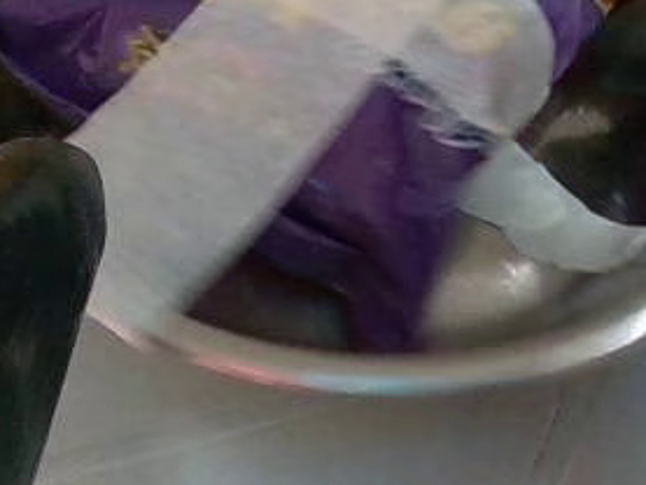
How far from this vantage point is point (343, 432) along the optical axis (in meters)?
0.17

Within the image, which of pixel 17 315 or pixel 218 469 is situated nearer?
pixel 17 315

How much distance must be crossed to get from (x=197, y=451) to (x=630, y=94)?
10.9 cm

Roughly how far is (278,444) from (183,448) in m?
0.02

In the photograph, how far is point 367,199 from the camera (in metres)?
0.15

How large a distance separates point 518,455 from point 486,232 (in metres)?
0.04

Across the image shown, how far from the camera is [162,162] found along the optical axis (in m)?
0.14

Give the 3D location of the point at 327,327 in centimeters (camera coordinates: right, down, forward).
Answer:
(0.1, 1.4, 15.7)

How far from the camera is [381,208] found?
15.0cm

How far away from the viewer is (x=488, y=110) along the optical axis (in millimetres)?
160

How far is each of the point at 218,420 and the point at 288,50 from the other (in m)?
0.07

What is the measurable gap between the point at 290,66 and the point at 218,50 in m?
0.01

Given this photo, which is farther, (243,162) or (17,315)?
(243,162)

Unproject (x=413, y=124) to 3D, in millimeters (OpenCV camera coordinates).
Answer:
(15, -19, 155)

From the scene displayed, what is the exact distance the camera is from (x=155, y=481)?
17.6 centimetres

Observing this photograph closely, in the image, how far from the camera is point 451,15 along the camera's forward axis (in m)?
0.17

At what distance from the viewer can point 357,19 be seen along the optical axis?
0.16m

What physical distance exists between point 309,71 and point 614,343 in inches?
2.54

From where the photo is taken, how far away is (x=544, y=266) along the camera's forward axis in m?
0.17

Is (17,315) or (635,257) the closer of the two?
(17,315)

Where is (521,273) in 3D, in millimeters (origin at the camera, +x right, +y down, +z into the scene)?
(35, 5, 169)
